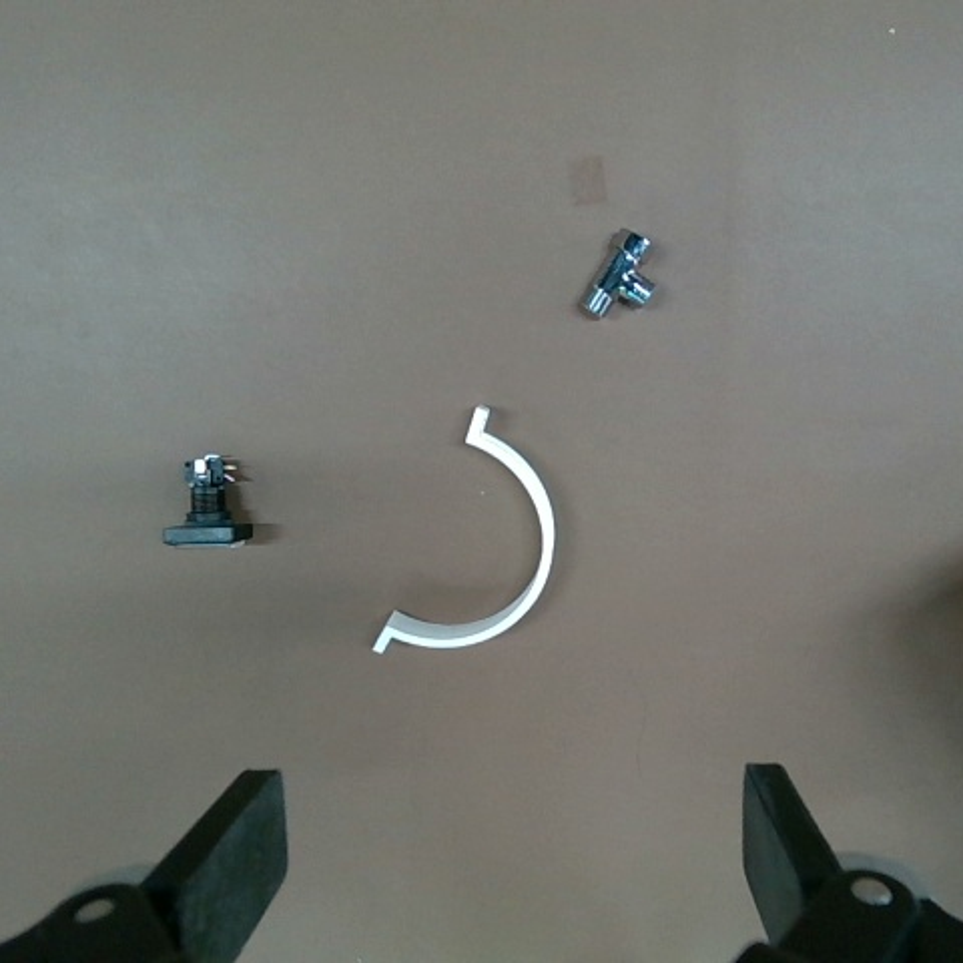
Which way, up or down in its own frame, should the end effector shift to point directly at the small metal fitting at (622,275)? up
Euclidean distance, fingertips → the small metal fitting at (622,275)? 40.6 cm
